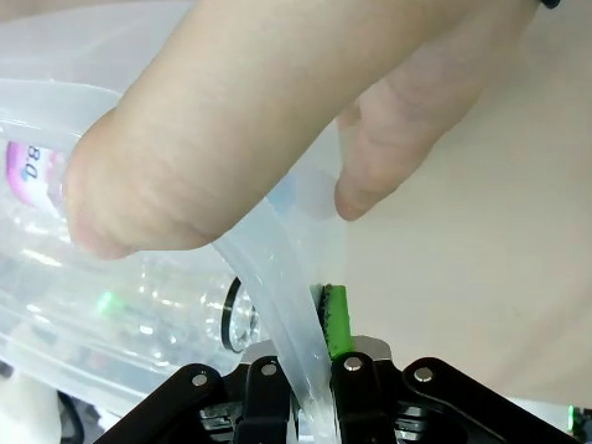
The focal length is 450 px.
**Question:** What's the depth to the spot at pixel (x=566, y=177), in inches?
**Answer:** 11.2in or so.

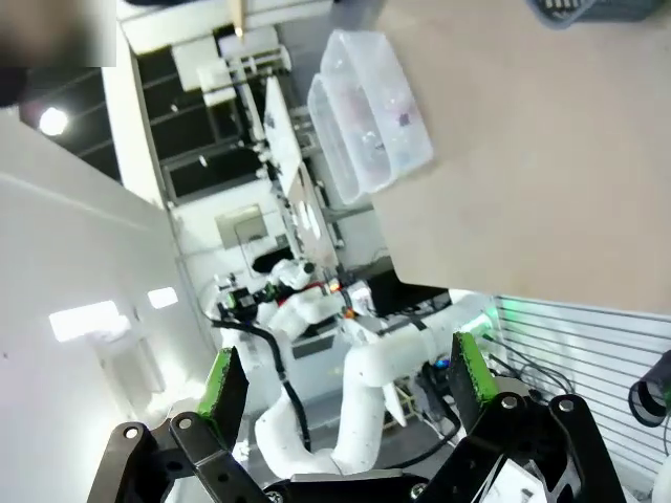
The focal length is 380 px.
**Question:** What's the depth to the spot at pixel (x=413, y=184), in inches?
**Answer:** 32.6in or so.

